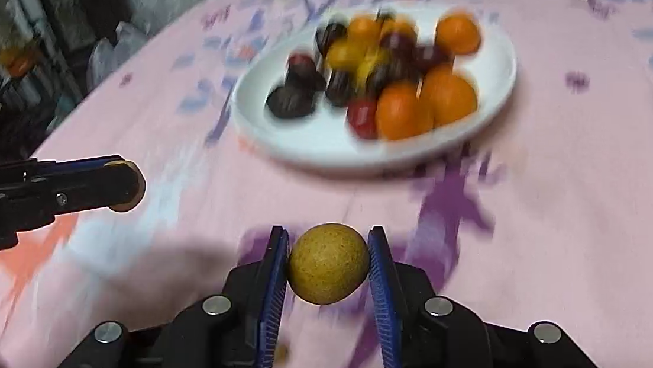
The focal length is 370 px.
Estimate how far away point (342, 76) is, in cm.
30.0
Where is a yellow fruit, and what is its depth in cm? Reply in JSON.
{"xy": [327, 264], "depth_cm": 10.5}
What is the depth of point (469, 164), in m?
0.24
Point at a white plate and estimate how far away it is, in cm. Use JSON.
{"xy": [318, 136], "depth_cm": 29.8}
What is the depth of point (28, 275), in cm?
25.5
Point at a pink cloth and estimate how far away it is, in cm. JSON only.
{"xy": [627, 205], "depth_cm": 17.1}
